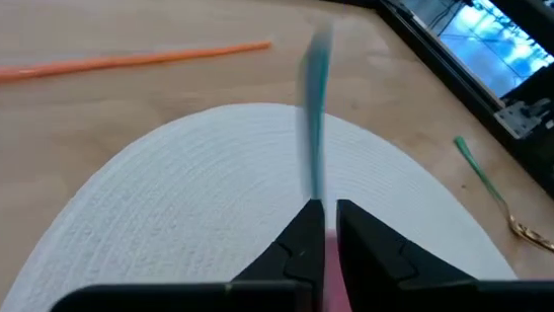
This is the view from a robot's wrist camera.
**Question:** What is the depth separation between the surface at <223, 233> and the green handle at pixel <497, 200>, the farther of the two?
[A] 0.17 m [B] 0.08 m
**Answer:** A

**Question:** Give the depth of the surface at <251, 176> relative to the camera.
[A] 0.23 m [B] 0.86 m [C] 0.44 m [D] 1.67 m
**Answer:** A

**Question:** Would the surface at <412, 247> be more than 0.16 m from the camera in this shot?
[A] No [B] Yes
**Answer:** A

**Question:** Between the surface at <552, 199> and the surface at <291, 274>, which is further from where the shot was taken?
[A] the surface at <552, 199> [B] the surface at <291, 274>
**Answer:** A

